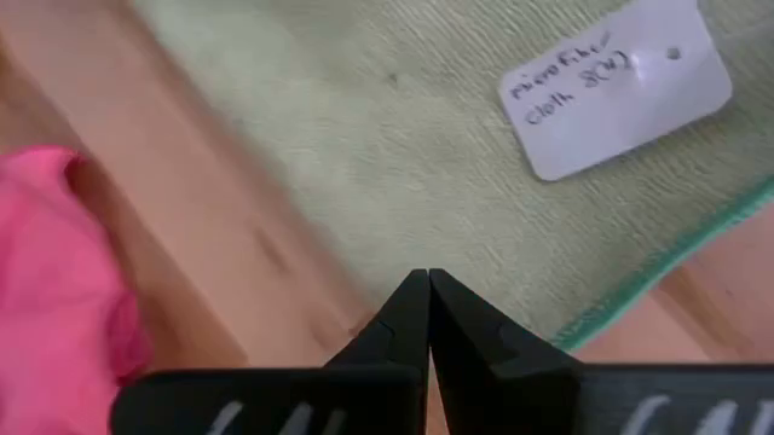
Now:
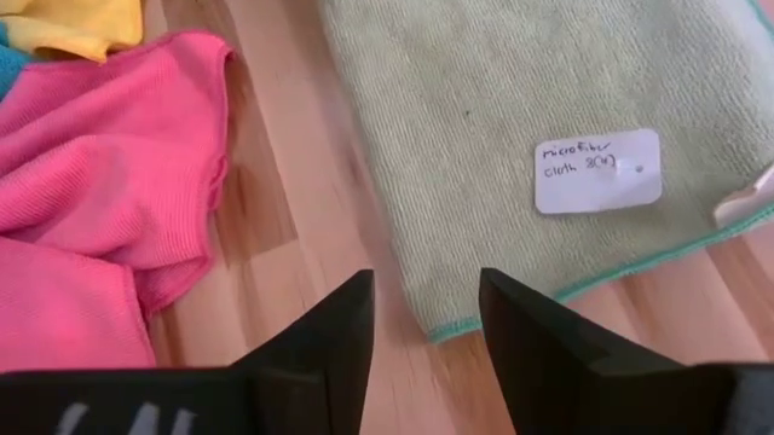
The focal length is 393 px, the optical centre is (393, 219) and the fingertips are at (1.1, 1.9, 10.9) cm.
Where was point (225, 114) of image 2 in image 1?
[102, 234]
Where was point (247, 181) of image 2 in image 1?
[167, 310]
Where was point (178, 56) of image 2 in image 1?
[19, 189]
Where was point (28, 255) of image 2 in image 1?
out of view
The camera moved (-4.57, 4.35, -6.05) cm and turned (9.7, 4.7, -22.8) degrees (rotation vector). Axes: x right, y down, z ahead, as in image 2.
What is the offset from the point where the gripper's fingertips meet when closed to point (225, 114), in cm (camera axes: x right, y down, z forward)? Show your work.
Same point in image 1: (102, 234)
Lens distortion: small
Corrected for the turn = (102, 234) rotated by (-9.7, -4.7, 22.8) degrees = (56, 174)
Shift in x = 56 − 225 = -169 px
Pixels from centre = 56 − 393 = -337 px
Depth = (focal length × move right − pixels from centre × move ahead) / shift = (393 × (-4.57) − (-337) × (-6.05)) / (-169) = (-1796.01 − 2038.85) / (-169) = -3834.86 / (-169) = 22.7 cm
Right of the camera ≈ -9.8 cm
Down from the camera ≈ -6.2 cm
From the fingertips = (right, down, depth) − fingertips = (-9.8, -6.2, 22.7) − (1.1, 1.9, 10.9) = (-10.9, -8.1, 11.8) cm
Between the fingers? no
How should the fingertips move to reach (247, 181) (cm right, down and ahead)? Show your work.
Same point in image 1: (167, 310)
Lens distortion: small
Corrected for the turn = (167, 310) rotated by (-9.7, -4.7, 22.8) degrees = (80, 276)
Shift in x = 80 − 247 = -167 px
Pixels from centre = 80 − 393 = -313 px
Depth = (focal length × move right − pixels from centre × move ahead) / shift = (393 × (-4.57) − (-313) × (-6.05)) / (-167) = (-1796.01 − 1893.65) / (-167) = -3689.66 / (-167) = 22.1 cm
Right of the camera = (x − centre x) × depth / focal length = (247 − 393) × 22.1 / 393 = -8.2 cm
Down from the camera = (y − centre y) × depth / focal length = (181 − 219) × 22.1 / 393 = -2.1 cm
From the fingertips = (right, down, depth) − fingertips = (-8.2, -2.1, 22.1) − (1.1, 1.9, 10.9) = (-9.3, -4.0, 11.2) cm
Between the fingers? no
